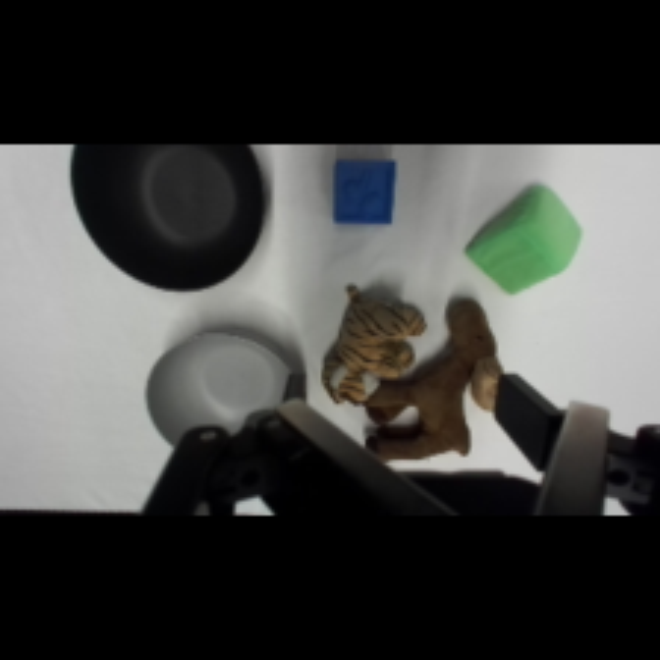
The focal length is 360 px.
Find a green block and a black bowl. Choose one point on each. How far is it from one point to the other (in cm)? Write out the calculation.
Green block: pixel (537, 237), depth ≈ 35.5 cm
Black bowl: pixel (169, 216), depth ≈ 38.9 cm
Gap in the image plane ≈ 38.3 cm
Depth gap = 38.9 - 35.5 = 3.4 cm
Straight-line distance = √(gap in the image plane² + depth gap²) = √(38.3² + 3.4²) = 38.5 cm
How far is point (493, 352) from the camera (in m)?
0.405
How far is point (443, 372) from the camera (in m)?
0.421
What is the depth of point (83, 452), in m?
0.503
